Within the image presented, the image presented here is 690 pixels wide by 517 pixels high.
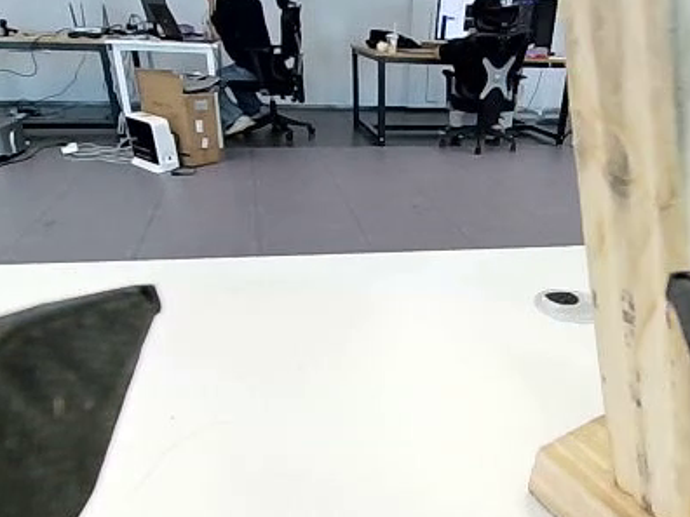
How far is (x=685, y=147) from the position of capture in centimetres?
16.4

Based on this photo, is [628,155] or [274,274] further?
[274,274]

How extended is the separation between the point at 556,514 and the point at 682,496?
6.5 centimetres

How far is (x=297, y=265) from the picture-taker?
0.507 meters

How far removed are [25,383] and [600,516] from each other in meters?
0.248

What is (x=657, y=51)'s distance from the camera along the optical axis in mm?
158

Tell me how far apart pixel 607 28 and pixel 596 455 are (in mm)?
198

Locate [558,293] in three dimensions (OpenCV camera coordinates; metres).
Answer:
(0.196, 0.032, 0.468)

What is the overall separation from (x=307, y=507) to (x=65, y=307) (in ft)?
0.742

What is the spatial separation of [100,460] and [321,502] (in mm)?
215

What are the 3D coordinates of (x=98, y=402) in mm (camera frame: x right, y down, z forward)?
(-35, 21, 78)

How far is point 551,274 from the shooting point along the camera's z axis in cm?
50.2

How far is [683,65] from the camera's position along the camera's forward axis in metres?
0.155

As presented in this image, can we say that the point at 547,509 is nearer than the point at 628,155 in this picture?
No

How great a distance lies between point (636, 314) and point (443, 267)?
313 mm

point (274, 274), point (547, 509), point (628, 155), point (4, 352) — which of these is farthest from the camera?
point (274, 274)

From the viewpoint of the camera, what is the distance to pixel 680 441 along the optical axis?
19.6 centimetres

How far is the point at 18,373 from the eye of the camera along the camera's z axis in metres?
0.064

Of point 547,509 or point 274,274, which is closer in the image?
point 547,509

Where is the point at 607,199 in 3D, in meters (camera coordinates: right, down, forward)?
(0.097, -0.022, 0.189)

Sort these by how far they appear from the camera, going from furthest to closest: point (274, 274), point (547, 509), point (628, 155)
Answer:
point (274, 274), point (547, 509), point (628, 155)

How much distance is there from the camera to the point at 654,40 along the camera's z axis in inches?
6.19

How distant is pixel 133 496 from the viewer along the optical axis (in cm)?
27.2
